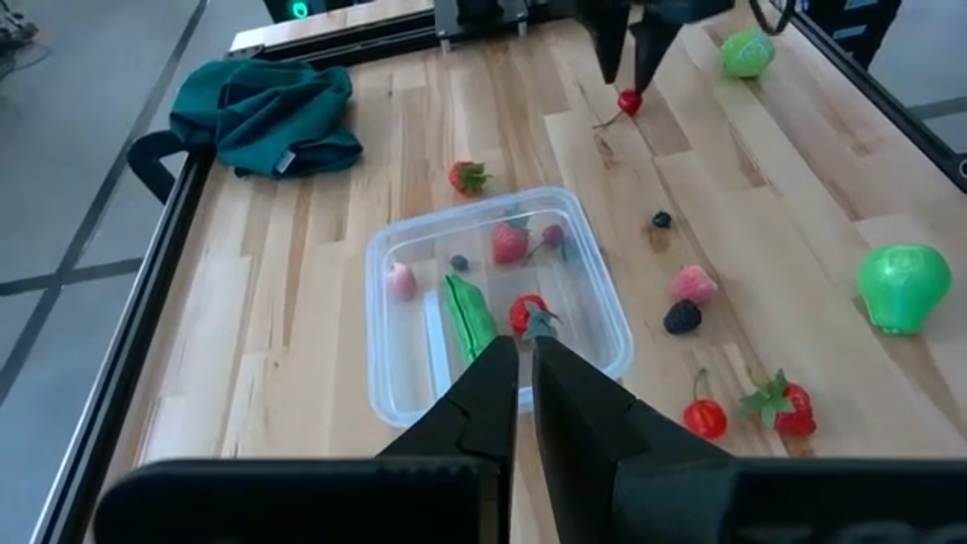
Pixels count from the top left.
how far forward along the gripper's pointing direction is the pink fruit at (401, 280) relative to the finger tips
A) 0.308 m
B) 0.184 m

A

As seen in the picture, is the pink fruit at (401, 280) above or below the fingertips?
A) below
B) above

B

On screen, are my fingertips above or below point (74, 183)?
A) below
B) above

A

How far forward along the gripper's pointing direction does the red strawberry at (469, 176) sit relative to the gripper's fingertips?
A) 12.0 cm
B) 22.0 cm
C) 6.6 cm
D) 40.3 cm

D

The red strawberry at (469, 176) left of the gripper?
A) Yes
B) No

A

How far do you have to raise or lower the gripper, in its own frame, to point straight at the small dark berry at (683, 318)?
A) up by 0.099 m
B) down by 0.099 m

B

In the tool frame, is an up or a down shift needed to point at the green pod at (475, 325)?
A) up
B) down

B

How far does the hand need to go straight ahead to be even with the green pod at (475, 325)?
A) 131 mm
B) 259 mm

B

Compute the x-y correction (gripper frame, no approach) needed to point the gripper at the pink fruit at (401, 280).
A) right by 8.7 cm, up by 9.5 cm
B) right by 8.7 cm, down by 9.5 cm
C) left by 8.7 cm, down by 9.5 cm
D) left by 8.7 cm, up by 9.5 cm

C

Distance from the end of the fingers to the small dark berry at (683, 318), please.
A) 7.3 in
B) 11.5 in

B

